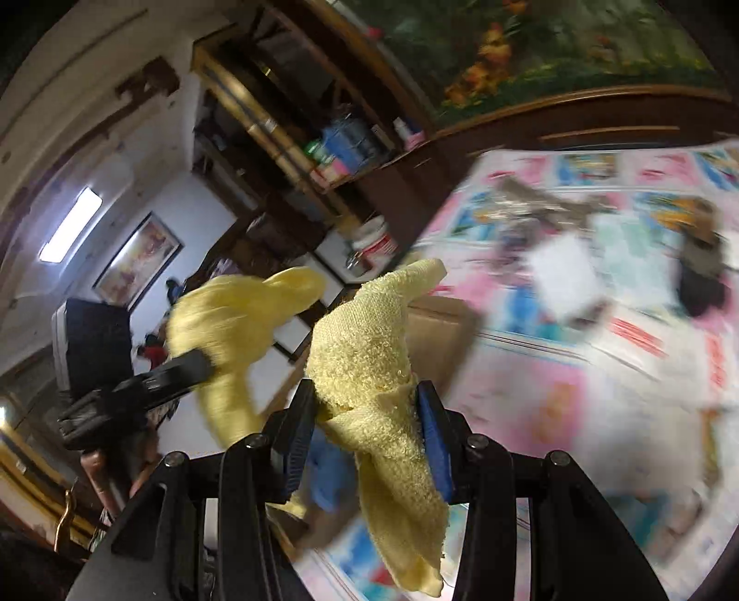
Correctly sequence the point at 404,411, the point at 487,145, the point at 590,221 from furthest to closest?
the point at 487,145 > the point at 590,221 > the point at 404,411

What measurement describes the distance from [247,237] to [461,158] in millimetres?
1083

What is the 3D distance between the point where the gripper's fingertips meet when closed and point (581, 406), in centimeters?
17.0

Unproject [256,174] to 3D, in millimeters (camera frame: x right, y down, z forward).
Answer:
(-1474, -1852, 3265)

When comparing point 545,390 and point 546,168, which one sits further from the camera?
point 546,168

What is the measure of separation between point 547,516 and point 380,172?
5.435ft

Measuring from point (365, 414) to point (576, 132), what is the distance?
4.165 ft

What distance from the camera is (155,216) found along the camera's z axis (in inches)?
143.52

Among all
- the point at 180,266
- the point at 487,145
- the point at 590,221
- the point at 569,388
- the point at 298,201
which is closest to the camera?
the point at 569,388

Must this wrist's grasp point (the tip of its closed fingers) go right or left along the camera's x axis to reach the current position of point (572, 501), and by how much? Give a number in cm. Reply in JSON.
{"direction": "right", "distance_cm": 5.5}

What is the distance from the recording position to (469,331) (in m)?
0.278

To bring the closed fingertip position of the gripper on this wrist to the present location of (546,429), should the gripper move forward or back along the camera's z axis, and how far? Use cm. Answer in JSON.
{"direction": "forward", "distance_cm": 4.4}

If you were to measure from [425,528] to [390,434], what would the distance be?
0.140 ft

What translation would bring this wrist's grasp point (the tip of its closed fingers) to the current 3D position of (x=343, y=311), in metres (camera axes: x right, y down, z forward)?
(-0.012, -0.037, 0.002)

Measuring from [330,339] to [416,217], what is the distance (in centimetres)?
163.3

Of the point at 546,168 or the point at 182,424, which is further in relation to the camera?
the point at 182,424

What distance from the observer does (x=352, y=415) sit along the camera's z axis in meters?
0.105

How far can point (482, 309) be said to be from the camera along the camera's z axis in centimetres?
30.0

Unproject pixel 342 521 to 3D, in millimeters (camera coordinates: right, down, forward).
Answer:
(-23, 188, 207)

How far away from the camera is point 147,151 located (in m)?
2.618

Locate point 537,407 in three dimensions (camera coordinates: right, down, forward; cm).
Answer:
(13.7, 7.5, 19.1)

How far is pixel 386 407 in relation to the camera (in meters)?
0.103

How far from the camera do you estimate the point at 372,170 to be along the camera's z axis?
149.3 centimetres

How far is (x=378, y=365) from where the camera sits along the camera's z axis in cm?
11.4

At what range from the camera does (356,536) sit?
201 millimetres

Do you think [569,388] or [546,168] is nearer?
[569,388]

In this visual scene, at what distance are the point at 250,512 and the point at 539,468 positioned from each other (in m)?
0.080
